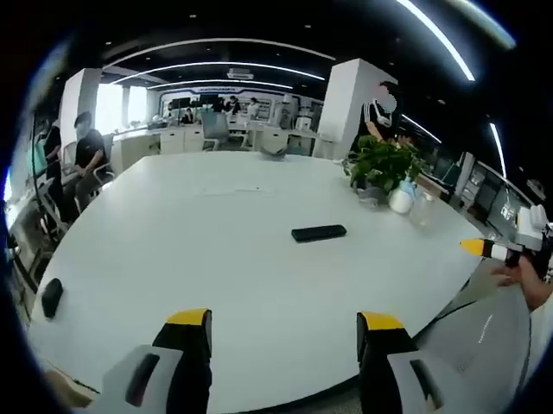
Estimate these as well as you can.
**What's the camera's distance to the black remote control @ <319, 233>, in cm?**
45.2

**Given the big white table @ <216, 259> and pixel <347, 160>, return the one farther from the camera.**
pixel <347, 160>

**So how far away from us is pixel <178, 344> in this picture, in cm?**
6.1

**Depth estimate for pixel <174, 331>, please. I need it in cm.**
7.0

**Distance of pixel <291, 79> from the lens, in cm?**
427.7

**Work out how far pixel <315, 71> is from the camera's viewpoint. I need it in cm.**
349.8

